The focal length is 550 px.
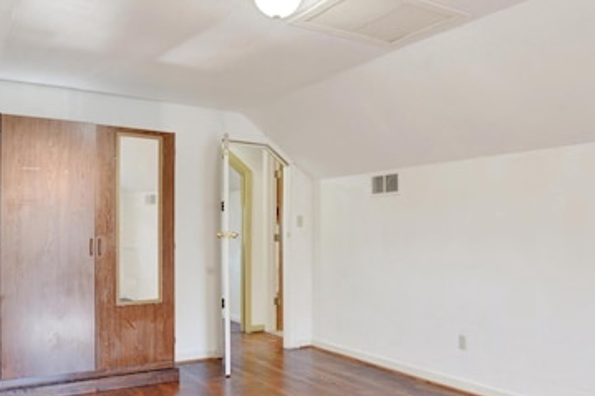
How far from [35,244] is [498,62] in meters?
3.54

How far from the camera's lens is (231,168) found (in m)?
7.48

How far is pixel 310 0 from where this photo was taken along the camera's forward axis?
2.99 metres

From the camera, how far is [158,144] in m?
4.90

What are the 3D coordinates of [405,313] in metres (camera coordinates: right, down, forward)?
(0.98, 1.06, 4.87)

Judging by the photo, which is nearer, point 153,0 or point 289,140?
point 153,0

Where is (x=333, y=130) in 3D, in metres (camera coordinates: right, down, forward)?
(0.35, -0.61, 5.06)

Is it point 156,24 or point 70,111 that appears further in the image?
point 70,111

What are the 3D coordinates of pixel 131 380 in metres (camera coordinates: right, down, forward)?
(-1.35, 1.50, 4.53)

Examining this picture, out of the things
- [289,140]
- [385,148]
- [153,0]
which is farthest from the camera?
[289,140]

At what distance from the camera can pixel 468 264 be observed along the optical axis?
4.29 metres

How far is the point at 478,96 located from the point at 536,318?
1.62 m

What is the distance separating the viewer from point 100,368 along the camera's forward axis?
4.45m

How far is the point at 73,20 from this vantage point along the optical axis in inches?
134

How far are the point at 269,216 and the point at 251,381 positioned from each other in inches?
103

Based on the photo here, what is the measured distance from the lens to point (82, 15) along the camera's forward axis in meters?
3.32

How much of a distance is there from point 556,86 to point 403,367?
109 inches

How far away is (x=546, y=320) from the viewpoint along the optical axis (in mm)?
3692

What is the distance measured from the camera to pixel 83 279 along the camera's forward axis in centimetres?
444

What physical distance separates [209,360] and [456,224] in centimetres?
280

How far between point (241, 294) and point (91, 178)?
3.04 meters

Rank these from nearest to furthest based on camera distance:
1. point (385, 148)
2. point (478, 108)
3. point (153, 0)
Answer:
point (153, 0)
point (478, 108)
point (385, 148)

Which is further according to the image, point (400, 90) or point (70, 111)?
point (70, 111)
